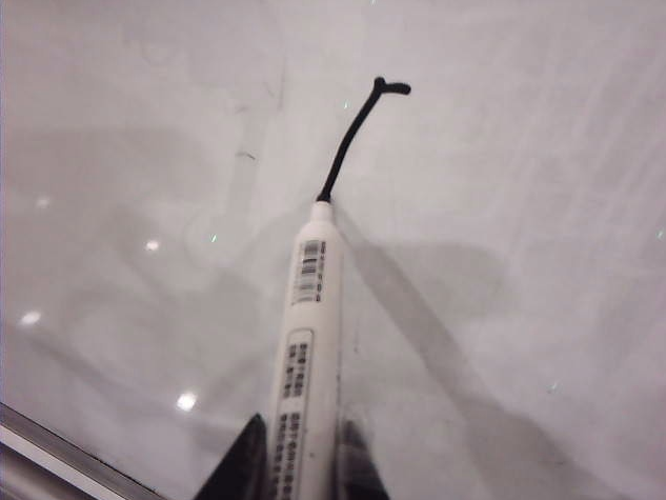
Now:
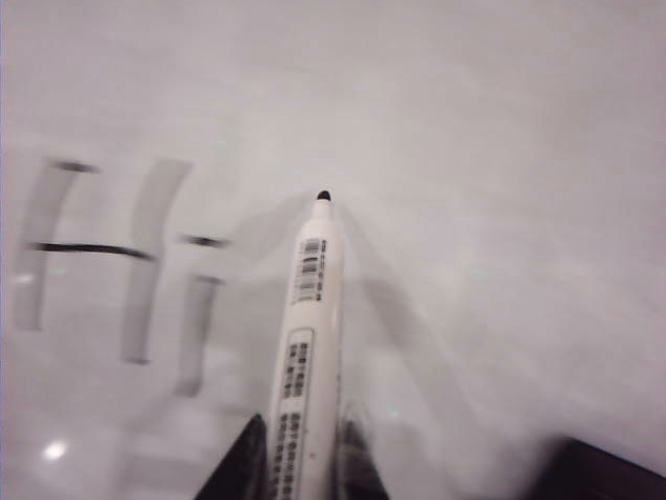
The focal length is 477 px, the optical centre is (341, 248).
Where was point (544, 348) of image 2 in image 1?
out of view
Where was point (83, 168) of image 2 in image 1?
[407, 87]
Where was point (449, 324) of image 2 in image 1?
out of view
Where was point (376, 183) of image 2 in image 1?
out of view
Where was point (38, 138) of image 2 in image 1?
[349, 50]
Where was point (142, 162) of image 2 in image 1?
[496, 69]
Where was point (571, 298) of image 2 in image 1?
out of view
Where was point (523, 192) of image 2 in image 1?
out of view
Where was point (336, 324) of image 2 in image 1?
moved
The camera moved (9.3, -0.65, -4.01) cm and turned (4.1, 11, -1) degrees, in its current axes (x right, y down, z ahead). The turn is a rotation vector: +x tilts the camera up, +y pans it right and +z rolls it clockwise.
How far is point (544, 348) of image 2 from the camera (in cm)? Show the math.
Match in image 1: out of view, so can't triangulate
Depth by eye ≈ 18.0 cm
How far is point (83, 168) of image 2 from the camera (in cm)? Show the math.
Match in image 1: (407, 87)
Lens distortion: small
With the camera's turn undone = (407, 87) rotated by (-4.1, -11, 1) degrees = (317, 126)
Disparity in x = 317 − 83 = 234 px
Pixels from centre = 317 − 341 = -24 px
Depth = (focal length × move right − pixels from centre × move ahead) ÷ disparity = (477 × 9.3 − (-24) × (-4.01)) ÷ 234 = (4436.1 − 96.24) ÷ 234 = 4339.86 ÷ 234 = 18.5 cm
